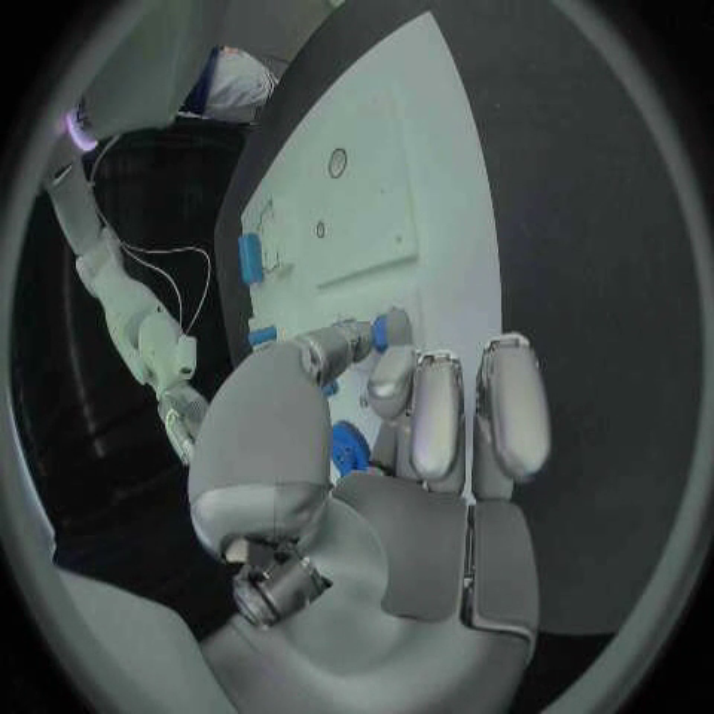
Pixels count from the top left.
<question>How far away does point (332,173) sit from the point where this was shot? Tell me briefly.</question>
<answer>Around 15.2 centimetres.</answer>
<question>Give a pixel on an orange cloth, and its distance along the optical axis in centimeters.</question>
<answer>I don't see the orange cloth anywhere in the frame.</answer>
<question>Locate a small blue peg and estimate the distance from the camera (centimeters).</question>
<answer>(383,332), 13.9 centimetres</answer>
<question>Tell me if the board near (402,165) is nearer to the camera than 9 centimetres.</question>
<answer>no</answer>
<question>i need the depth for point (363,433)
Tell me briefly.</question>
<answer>It's 21.0 centimetres away.</answer>
